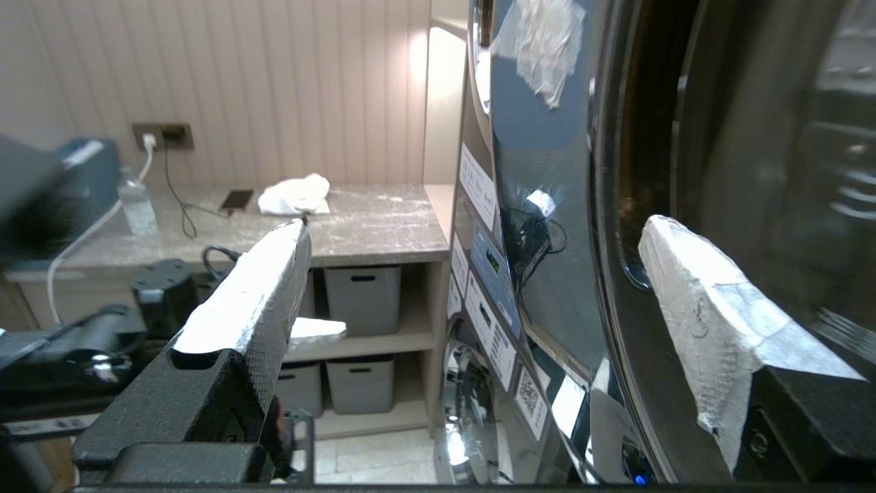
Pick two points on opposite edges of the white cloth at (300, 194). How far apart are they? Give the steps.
True span ≈ 21.7 cm
Edge pixels: (260, 196), (327, 193)
Apparent span = √((327 - 260)² + (196 - 193)²) = 67 px
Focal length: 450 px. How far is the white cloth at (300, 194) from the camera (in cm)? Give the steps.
Distance = focal length × true span / apparent span = 450 × 21.7 / 67 = 145.7 cm
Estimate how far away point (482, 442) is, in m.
1.086
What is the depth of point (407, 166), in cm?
170.6
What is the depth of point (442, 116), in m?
1.565
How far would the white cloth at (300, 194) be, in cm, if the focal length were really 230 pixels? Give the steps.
Distance = focal length × true span / apparent span = 230 × 21.7 / 67 = 74.5 cm
